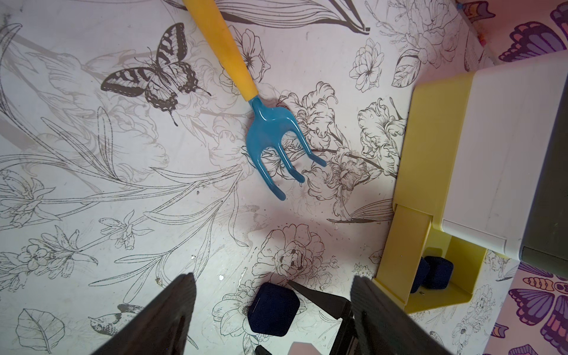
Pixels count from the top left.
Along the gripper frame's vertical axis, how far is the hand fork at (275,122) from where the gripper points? Up: 0.033 metres.
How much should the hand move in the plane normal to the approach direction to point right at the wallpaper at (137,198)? Left: 0.141 metres; down: 0.025 metres.
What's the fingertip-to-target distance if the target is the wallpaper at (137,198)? 0.179 metres.
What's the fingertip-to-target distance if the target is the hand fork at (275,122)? 0.175 metres.
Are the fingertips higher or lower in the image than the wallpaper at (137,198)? Lower.
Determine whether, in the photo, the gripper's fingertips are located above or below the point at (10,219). Below.
